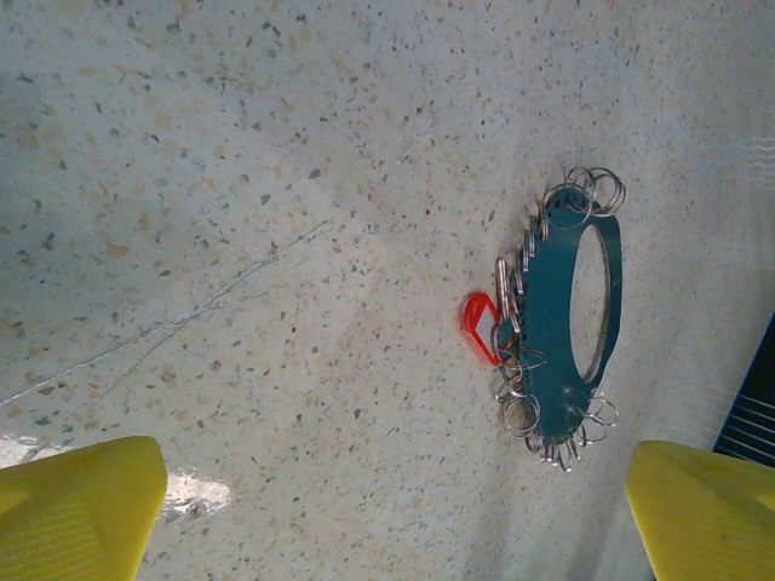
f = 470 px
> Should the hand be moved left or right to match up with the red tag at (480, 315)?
right
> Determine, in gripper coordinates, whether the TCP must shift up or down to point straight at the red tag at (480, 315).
down
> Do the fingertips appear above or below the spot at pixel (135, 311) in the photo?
below
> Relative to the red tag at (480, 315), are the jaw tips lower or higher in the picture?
lower
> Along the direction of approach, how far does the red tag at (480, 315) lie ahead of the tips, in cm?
12.5
